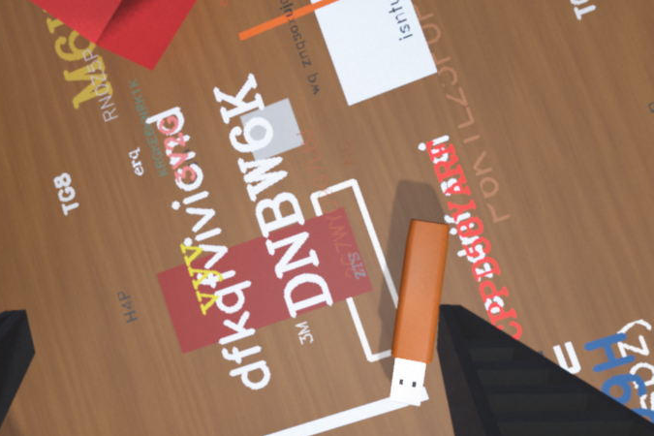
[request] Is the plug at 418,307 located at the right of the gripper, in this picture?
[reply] yes
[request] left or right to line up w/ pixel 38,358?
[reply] That's left.
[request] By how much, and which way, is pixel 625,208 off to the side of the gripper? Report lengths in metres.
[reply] That's 0.10 metres right.
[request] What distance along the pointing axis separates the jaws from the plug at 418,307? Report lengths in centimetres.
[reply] 6 centimetres forward.
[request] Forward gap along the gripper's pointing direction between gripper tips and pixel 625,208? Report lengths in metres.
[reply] About 0.07 metres.
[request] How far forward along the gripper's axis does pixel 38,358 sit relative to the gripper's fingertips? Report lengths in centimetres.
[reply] Pixel 38,358: 7 centimetres.
